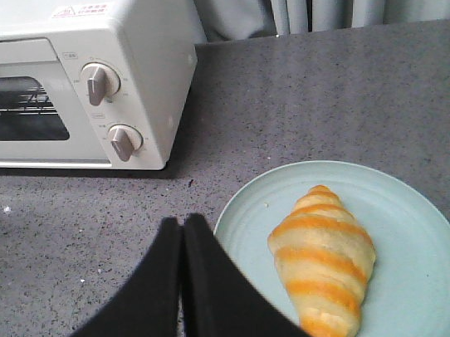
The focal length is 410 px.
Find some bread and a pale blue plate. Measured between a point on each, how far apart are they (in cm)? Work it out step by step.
Bread: pixel (321, 248), depth ≈ 32.1 cm
Pale blue plate: pixel (406, 305), depth ≈ 32.2 cm
Offset in the image plane ≈ 8.0 cm
Depth offset = 32.2 - 32.1 = 0.1 cm
Total distance = √(offset in the image plane² + depth offset²) = √(8.0² + 0.1²) = 8.0 cm
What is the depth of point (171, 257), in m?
0.088
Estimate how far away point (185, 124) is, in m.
0.531
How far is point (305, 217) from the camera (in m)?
0.341
